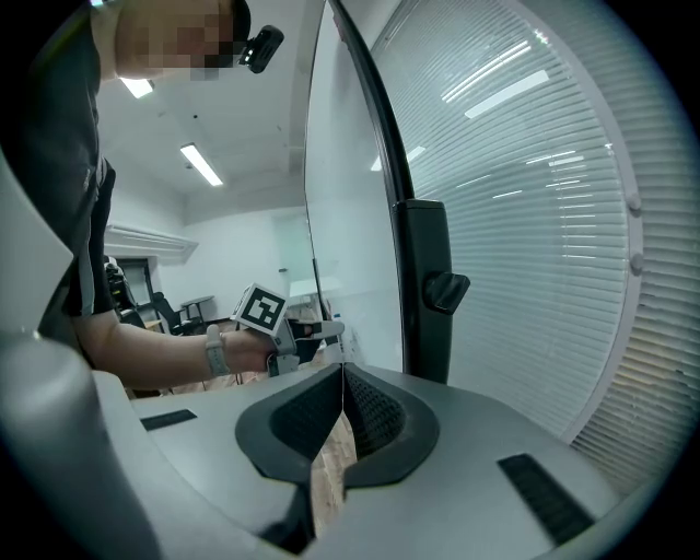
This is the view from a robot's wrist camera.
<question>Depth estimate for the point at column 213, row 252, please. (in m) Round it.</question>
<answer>3.1</answer>
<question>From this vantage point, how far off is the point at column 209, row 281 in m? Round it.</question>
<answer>3.1</answer>
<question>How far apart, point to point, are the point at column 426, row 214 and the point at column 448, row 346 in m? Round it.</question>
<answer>0.1</answer>
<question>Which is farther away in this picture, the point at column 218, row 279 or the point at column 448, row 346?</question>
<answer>point at column 218, row 279</answer>
